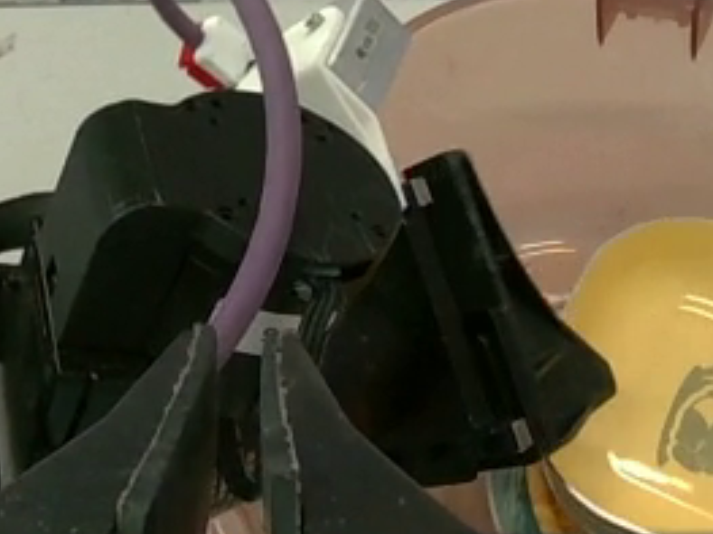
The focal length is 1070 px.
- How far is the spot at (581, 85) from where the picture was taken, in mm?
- 517 mm
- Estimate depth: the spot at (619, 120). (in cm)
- 52.9 cm
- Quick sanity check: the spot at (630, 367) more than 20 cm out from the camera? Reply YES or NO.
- YES
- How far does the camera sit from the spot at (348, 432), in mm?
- 107 mm
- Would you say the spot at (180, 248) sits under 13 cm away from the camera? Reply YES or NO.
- NO
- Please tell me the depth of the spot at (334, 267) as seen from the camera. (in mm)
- 213 mm
